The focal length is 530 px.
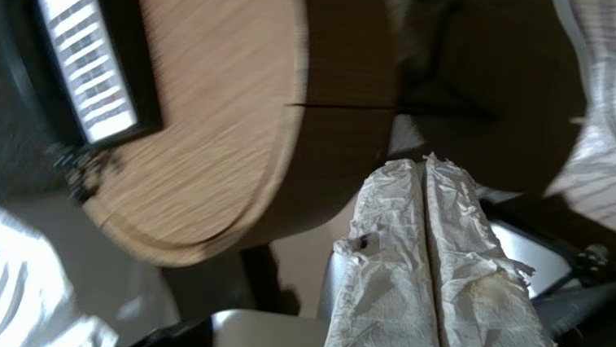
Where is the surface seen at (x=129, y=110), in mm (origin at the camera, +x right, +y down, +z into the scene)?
(-166, -58, 522)

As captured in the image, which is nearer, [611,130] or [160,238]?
[160,238]

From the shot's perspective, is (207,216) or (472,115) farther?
(472,115)

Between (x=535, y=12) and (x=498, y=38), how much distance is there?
0.074 meters

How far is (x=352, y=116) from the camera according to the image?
18.94 inches

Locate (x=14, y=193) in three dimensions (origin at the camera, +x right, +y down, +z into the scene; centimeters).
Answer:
(-46.0, 3.4, 88.4)

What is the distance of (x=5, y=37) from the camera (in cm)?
55.2

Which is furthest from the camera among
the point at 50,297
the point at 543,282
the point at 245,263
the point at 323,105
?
the point at 245,263

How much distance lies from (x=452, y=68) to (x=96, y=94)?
63.9 centimetres

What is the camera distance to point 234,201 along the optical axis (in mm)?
478

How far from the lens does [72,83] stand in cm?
54.6

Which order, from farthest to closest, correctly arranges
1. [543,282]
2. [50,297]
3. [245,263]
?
[245,263], [50,297], [543,282]

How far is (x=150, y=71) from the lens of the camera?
0.532 metres

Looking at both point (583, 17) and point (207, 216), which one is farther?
point (583, 17)

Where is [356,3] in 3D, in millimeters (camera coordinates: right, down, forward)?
(45, -151, 476)

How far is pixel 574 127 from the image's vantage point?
2.693 feet

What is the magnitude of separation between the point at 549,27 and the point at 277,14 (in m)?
0.596

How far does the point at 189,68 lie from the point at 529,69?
610 millimetres

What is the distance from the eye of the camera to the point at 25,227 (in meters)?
0.896

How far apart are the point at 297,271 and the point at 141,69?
2.717ft

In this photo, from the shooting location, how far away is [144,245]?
22.73 inches

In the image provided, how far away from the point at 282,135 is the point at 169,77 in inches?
5.90

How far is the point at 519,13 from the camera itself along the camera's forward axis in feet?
2.826
